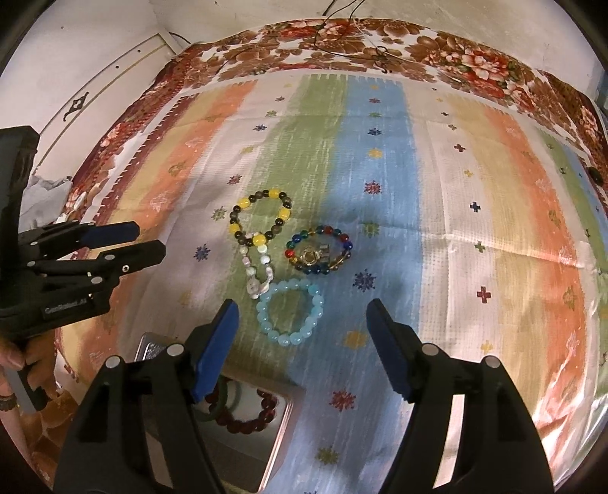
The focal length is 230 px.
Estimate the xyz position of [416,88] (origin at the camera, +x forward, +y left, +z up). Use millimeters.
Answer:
(382, -247, 346)

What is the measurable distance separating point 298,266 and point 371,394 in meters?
0.146

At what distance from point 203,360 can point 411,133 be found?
38.3 centimetres

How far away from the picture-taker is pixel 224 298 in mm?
237

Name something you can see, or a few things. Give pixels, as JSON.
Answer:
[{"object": "wristband", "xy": [7, 401]}]

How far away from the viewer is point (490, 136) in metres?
0.296

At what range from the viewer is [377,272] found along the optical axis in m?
0.225

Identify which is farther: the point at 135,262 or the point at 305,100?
the point at 305,100

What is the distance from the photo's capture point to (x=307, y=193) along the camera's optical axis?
28.1cm

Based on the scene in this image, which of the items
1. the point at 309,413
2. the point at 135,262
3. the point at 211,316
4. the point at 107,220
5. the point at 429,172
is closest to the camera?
the point at 135,262

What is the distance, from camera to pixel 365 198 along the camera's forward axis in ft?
0.874

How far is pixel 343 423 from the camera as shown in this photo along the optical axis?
16.1cm

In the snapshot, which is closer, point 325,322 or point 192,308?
point 325,322

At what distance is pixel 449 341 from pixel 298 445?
17.3cm

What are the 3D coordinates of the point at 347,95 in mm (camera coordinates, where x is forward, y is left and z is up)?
(381, -85, 291)

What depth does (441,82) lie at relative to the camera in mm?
396

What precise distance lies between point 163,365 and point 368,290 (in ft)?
0.629

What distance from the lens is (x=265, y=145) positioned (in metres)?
0.335
